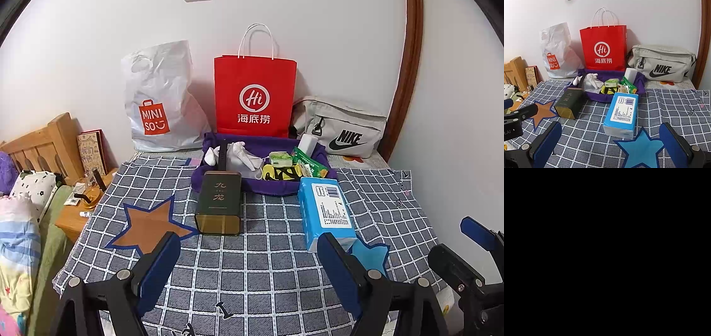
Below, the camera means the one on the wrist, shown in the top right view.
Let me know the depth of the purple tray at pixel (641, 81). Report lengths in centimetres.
about 52 cm

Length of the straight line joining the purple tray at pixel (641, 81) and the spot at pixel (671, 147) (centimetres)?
about 47 cm

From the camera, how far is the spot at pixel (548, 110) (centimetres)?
about 46 cm

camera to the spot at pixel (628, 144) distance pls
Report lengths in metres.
about 0.31 m

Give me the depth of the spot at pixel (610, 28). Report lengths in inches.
about 20 in

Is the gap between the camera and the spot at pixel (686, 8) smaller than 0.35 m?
no

